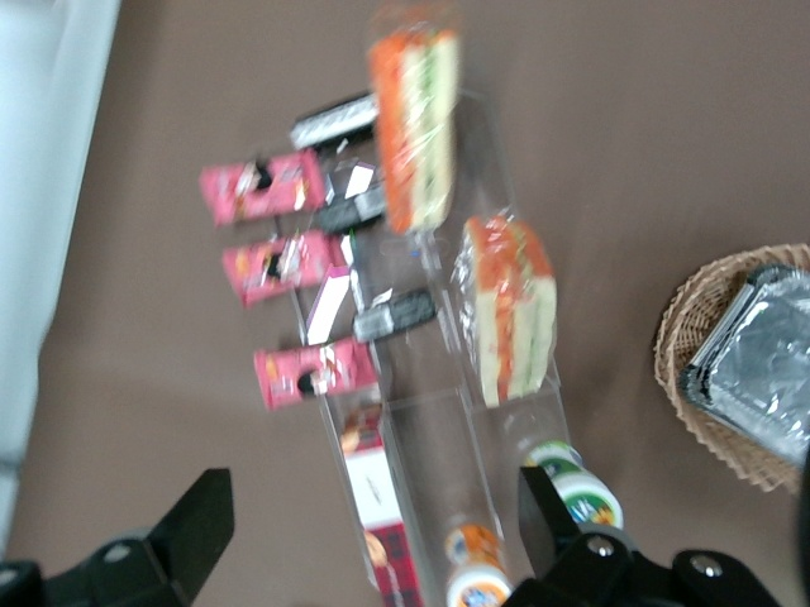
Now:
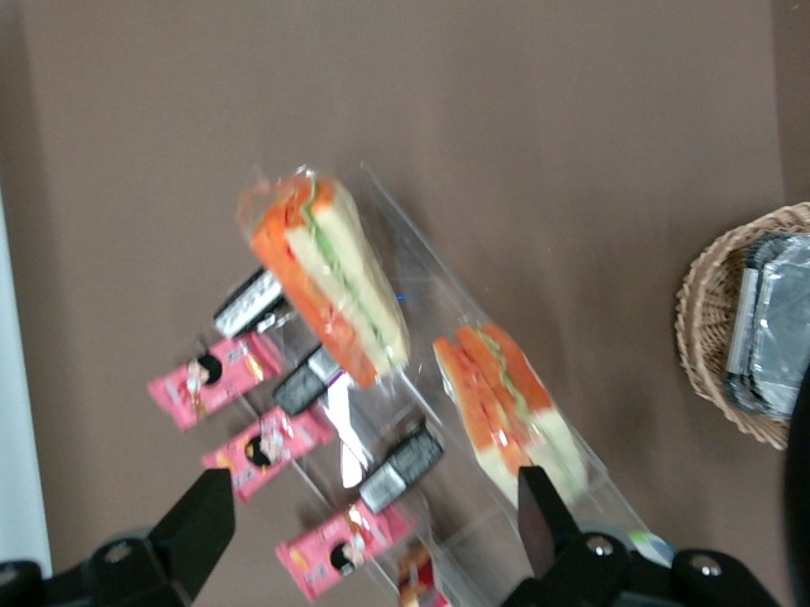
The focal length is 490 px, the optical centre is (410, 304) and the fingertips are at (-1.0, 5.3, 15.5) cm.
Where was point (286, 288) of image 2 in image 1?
[380, 104]
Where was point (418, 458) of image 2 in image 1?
[413, 311]
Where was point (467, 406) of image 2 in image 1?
[482, 261]
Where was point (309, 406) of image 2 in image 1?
[337, 237]
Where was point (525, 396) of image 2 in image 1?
[534, 266]
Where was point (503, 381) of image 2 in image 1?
[518, 254]
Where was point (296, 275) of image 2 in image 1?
[394, 95]
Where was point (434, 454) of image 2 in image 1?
[427, 314]
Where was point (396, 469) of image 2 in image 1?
[391, 313]
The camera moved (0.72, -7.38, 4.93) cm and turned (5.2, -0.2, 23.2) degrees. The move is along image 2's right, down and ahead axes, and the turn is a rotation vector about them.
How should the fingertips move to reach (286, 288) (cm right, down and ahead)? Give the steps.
In image 1: (380, 104)
Lens distortion: small
Without the rotation = (380, 104) rotated by (-5.2, 0.2, -23.2) degrees = (317, 180)
Shift in y = 180 - 288 = -108 px
Pixels from centre = 180 - 304 = -124 px
Depth = (focal length * move down - pixels from centre * move ahead) / shift = (490 * (-7.38) - (-124) * 4.93) / (-108) = (-3616.2 - (-611.32)) / (-108) = -3004.88 / (-108) = 27.8 cm
Right of the camera = (x - centre x) * depth / focal length = (286 - 410) * 27.8 / 490 = -7.0 cm
Down from the camera = (y - centre y) * depth / focal length = (288 - 304) * 27.8 / 490 = -0.9 cm
Offset = (right, down, depth) - fingertips = (-7.0, -0.9, 27.8) - (-1.0, 5.3, 15.5) = (-6.0, -6.2, 12.3) cm
Between the fingers? no
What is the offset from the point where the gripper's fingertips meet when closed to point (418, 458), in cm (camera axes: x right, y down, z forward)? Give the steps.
In image 1: (413, 311)
Lens distortion: small
Without the rotation = (413, 311) rotated by (-5.2, 0.2, -23.2) degrees = (426, 352)
Shift in y = 352 - 458 = -106 px
Pixels from centre = 352 - 304 = 48 px
Depth = (focal length * move down - pixels from centre * move ahead) / shift = (490 * (-7.38) - 48 * 4.93) / (-106) = (-3616.2 - 236.64) / (-106) = -3852.84 / (-106) = 36.3 cm
Right of the camera = (x - centre x) * depth / focal length = (418 - 410) * 36.3 / 490 = 0.6 cm
Down from the camera = (y - centre y) * depth / focal length = (458 - 304) * 36.3 / 490 = 11.4 cm
Offset = (right, down, depth) - fingertips = (0.6, 11.4, 36.3) - (-1.0, 5.3, 15.5) = (1.6, 6.1, 20.8) cm
Between the fingers? no
